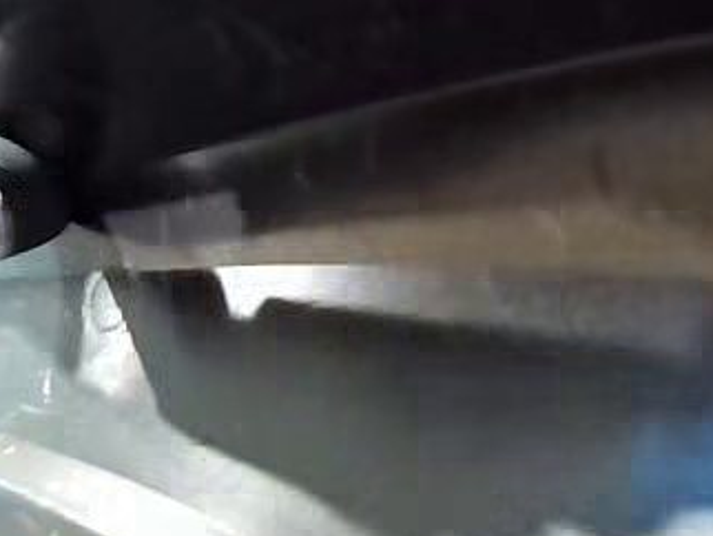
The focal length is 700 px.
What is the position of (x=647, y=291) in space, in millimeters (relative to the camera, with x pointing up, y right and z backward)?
(-2, 28, -76)

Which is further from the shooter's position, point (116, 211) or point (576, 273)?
point (116, 211)

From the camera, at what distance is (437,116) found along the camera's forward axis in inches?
3.69

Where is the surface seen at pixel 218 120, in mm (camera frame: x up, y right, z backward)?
(24, -22, -109)

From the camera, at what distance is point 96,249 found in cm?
11.5

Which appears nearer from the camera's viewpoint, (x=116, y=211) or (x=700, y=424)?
(x=700, y=424)

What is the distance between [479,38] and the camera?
98 millimetres

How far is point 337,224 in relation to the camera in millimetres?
97

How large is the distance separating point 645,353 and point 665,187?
0.02 metres

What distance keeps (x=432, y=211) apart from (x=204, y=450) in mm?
47

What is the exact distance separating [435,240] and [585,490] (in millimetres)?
31

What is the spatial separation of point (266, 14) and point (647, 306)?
7.0 cm

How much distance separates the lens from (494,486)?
0.08 meters

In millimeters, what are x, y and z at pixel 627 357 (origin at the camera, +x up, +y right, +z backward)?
(-8, 26, -75)

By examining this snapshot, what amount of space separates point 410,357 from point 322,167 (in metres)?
0.03

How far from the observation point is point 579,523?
73 mm

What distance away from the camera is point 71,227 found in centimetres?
11.5

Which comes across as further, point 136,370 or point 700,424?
point 136,370

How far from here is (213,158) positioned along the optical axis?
109 millimetres

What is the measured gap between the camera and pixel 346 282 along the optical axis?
9.4 cm
